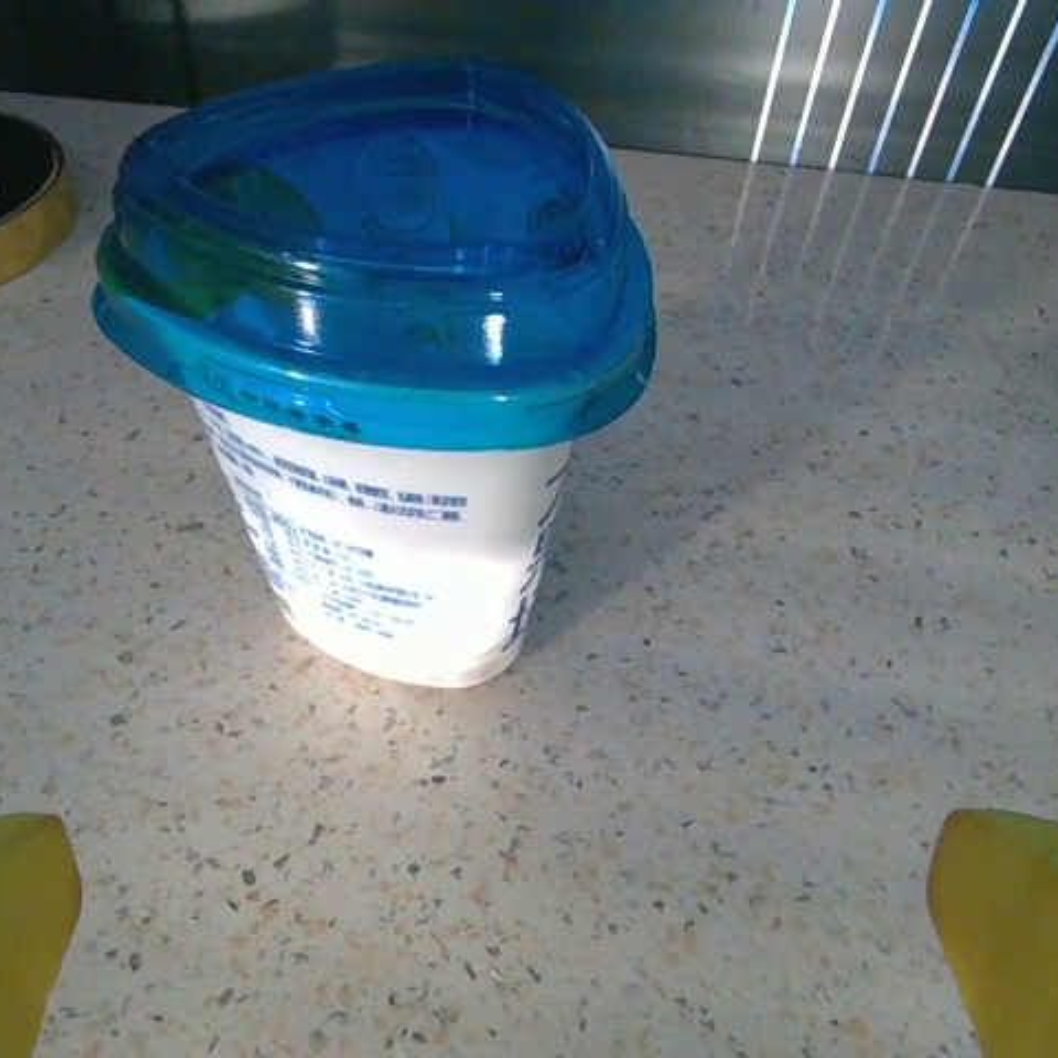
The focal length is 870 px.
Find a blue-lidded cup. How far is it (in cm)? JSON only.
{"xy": [384, 265], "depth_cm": 12.5}
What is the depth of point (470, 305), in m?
0.125
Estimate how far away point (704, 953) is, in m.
0.165
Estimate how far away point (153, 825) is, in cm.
17.9
